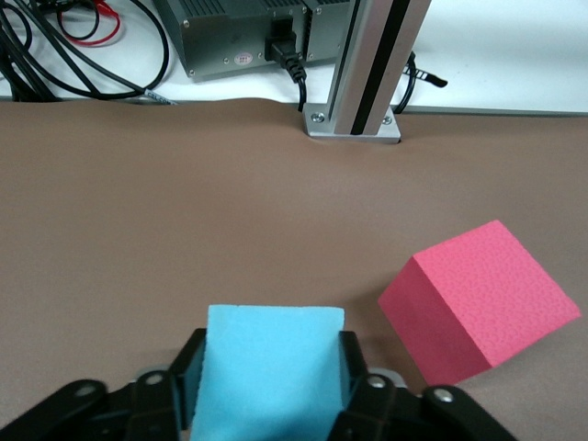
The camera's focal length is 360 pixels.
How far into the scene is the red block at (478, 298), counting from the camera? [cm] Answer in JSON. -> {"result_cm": 16.7}
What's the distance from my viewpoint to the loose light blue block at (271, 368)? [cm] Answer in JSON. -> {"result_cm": 14.0}
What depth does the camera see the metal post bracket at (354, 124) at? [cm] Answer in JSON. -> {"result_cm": 28.5}
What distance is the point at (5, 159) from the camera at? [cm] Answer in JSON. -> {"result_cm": 25.1}
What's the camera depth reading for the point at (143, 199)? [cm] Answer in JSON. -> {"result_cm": 24.6}
